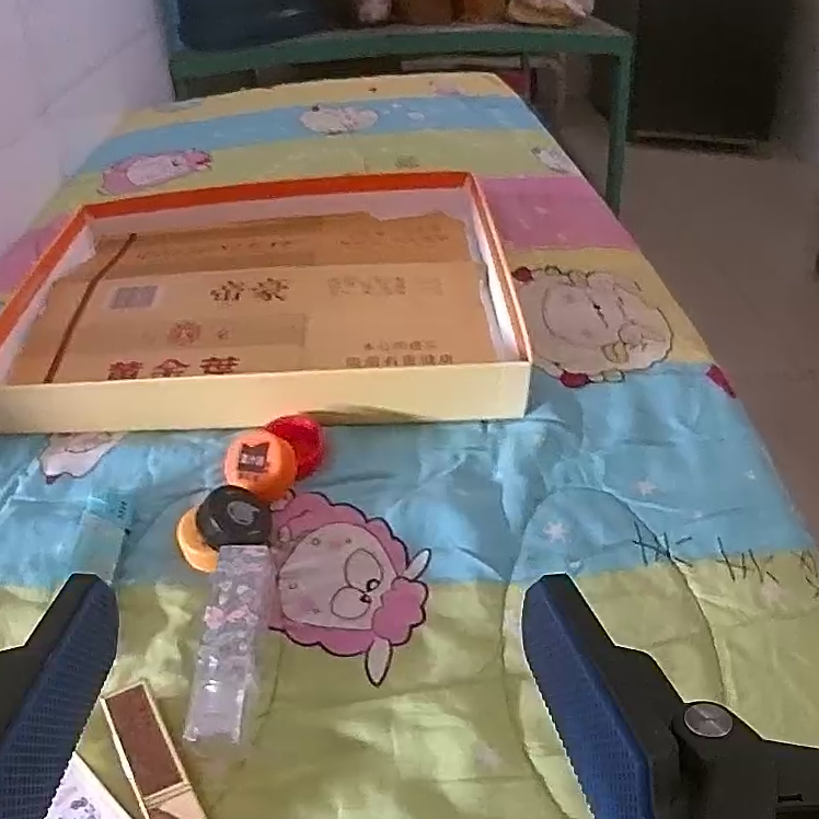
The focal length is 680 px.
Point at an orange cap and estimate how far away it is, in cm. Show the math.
Position in the image: (261, 463)
Endpoints: (229, 447), (294, 480)
Apparent size = √((294 - 229)² + (480 - 447)²) = 73 px
Physical size ≈ 3.3 cm
Depth = focal length · physical size / apparent size = 680 · 3.3 / 73 = 30.7 cm
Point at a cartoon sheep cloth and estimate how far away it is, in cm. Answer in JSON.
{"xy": [352, 596], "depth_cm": 25.1}
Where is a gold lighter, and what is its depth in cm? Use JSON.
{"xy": [158, 774], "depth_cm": 18.6}
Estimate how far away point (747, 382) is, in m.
1.056
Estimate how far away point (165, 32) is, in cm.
101.4
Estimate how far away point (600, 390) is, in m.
0.323
